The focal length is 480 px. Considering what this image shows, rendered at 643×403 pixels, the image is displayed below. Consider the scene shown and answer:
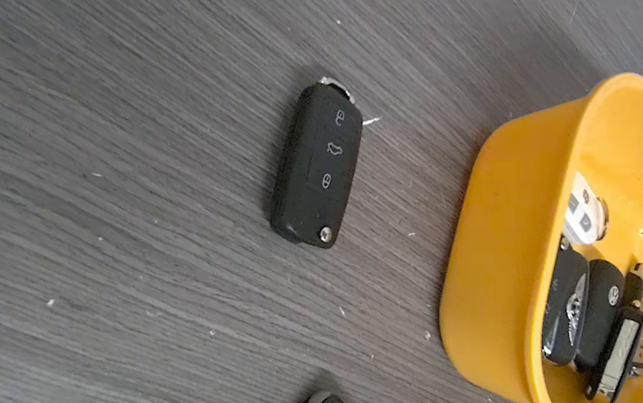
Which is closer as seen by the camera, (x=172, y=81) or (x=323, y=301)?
(x=172, y=81)

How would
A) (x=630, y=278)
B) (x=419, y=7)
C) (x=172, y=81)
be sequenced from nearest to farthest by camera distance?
(x=172, y=81), (x=419, y=7), (x=630, y=278)

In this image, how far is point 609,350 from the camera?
0.333 meters

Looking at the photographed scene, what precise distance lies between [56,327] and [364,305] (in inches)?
5.69

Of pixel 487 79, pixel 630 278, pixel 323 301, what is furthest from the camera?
pixel 630 278

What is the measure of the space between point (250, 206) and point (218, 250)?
0.079 feet

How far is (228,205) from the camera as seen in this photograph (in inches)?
7.97

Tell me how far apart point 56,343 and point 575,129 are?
231 millimetres

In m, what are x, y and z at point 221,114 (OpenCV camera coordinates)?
(-0.043, -0.033, 0.203)

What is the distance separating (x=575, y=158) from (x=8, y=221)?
8.97 inches

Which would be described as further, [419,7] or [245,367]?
[419,7]

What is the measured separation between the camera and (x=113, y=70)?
17.8 cm

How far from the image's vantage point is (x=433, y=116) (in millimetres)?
277

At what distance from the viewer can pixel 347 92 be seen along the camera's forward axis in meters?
0.242

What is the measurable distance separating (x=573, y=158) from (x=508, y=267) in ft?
0.164

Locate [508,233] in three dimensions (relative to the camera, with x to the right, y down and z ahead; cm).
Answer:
(8.5, 1.6, 24.1)

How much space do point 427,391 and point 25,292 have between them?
209 millimetres

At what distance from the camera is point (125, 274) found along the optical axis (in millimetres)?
174

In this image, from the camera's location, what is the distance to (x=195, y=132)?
0.196m

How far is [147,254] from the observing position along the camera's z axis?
0.591ft

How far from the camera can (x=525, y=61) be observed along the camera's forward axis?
325mm

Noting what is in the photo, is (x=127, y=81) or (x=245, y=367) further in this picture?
(x=245, y=367)

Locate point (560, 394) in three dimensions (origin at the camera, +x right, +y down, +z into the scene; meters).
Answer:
(0.154, 0.120, 0.327)
